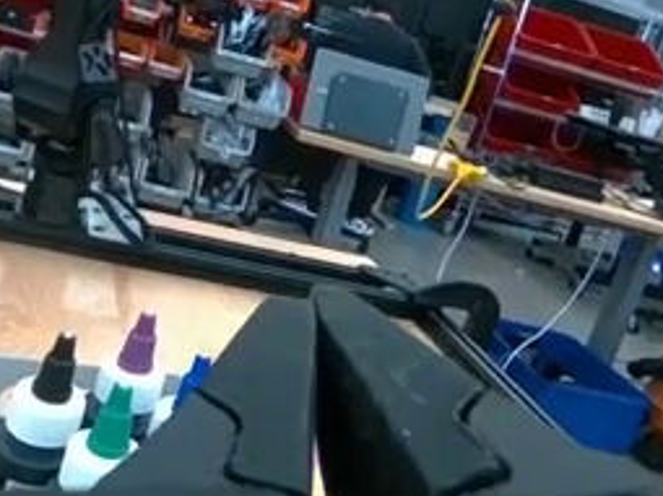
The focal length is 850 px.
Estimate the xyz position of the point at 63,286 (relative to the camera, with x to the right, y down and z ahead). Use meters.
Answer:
(-0.212, 0.031, 0.650)

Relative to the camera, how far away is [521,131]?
4275mm

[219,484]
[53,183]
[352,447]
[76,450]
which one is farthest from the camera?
[53,183]

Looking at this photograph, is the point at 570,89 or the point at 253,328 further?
the point at 570,89

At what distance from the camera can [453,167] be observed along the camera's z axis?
2.505 meters

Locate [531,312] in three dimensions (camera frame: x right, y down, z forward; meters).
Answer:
(0.807, 0.259, 3.637)

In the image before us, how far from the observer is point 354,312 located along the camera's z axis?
0.313 ft

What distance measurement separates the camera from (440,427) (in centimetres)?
7.0

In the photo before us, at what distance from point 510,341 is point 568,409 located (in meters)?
0.341

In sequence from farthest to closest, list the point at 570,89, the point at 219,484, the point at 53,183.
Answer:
the point at 570,89 → the point at 53,183 → the point at 219,484

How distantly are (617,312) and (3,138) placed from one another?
7.338 ft

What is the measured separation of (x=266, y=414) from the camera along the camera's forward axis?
0.071 metres

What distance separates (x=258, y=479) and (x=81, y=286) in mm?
632

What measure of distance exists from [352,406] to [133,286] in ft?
2.098

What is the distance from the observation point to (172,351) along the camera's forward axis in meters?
0.606

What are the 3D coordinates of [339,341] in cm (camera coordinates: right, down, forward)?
(0.0, 0.9, 8.7)

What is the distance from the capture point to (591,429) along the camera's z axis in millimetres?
2786

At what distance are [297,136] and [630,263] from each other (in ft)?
4.866

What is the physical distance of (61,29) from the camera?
647 mm

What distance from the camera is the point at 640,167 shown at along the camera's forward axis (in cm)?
389.2

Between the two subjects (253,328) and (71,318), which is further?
(71,318)

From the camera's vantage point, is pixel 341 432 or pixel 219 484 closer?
pixel 219 484
